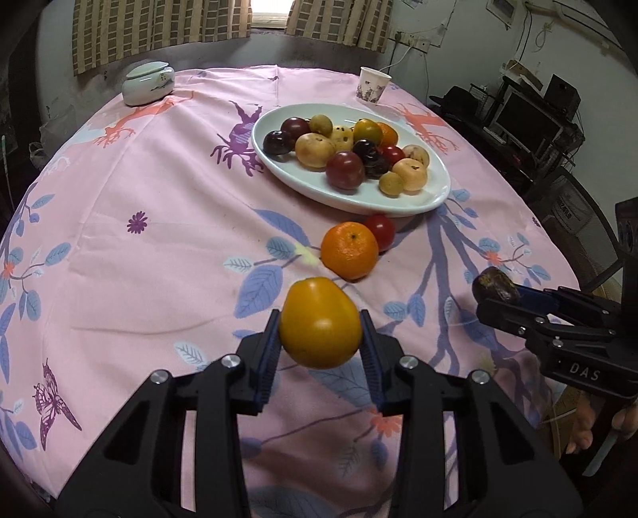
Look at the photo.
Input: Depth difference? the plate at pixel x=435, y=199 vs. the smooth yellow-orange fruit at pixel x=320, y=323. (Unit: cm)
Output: 14.7 cm
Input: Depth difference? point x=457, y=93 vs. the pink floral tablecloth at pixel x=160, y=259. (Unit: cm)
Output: 78.2 cm
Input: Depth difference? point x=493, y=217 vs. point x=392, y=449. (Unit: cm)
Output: 19.2 cm
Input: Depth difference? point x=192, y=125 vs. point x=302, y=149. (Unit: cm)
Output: 5.3 cm
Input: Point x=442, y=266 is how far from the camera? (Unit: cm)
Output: 22.4 cm
